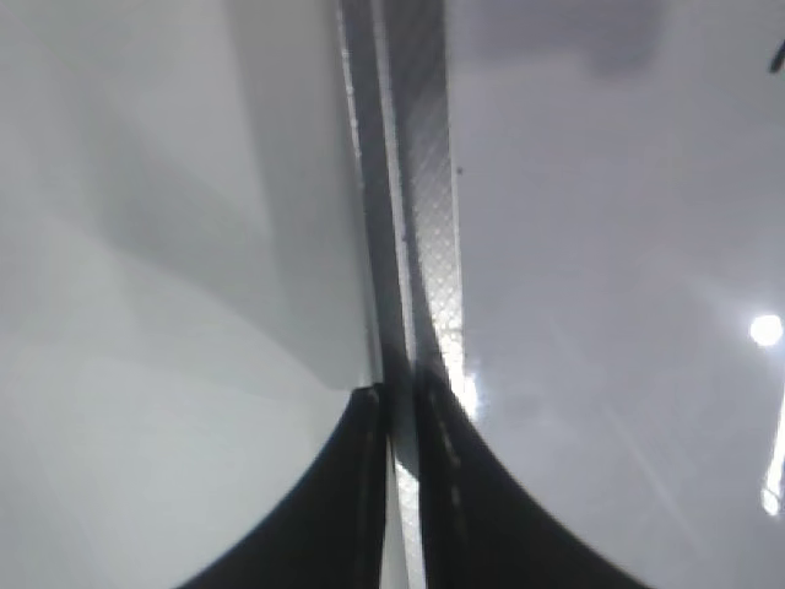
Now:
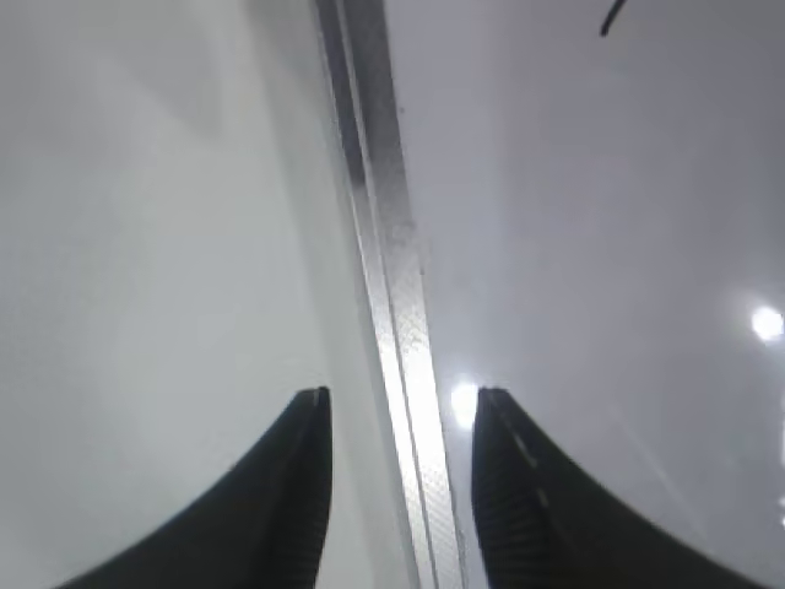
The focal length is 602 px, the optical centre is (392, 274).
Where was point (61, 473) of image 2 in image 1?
out of view
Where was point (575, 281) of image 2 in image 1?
[667, 367]
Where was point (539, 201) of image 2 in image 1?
[633, 270]
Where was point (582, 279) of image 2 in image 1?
[675, 364]
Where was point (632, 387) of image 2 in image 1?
[717, 487]
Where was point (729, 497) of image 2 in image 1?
out of view
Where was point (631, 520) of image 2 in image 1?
on the gripper
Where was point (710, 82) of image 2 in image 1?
out of view
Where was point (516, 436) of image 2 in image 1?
on the gripper
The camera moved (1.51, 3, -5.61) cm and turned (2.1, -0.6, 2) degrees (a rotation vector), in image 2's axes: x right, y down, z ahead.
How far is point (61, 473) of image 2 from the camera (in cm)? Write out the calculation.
In image 1: out of view, so can't triangulate
Depth ≈ 24.2 cm
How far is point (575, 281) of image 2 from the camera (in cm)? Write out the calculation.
In image 1: (667, 367)
Lens distortion: small
Corrected for the turn = (667, 367) rotated by (-2.1, 0.6, -2) degrees = (680, 380)
Shift in x = 680 − 575 = 105 px
Pixels from centre = 680 − 392 = 288 px
Depth = (focal length × move right − pixels from centre × move ahead) ÷ shift = (602 × 1.51 − 288 × (-5.61)) ÷ 105 = (909.02 − (-1615.68)) ÷ 105 = 2524.7 ÷ 105 = 24.0 cm
